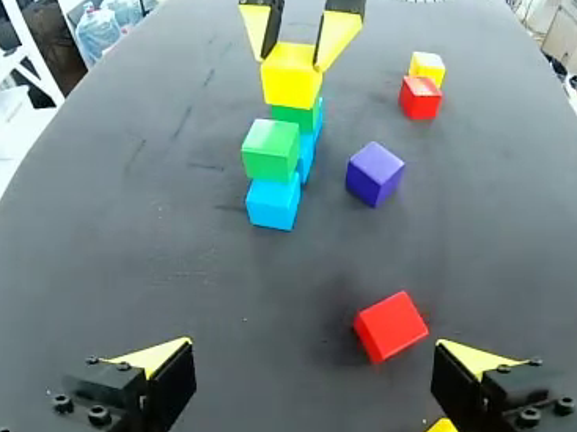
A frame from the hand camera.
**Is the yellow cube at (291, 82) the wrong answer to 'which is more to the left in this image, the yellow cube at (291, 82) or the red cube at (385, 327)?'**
no

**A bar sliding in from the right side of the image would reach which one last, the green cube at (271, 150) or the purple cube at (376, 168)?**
the green cube

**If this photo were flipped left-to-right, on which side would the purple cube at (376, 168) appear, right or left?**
left

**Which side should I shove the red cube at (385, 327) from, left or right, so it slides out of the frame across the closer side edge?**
left

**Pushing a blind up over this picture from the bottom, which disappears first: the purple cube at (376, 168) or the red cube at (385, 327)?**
the red cube

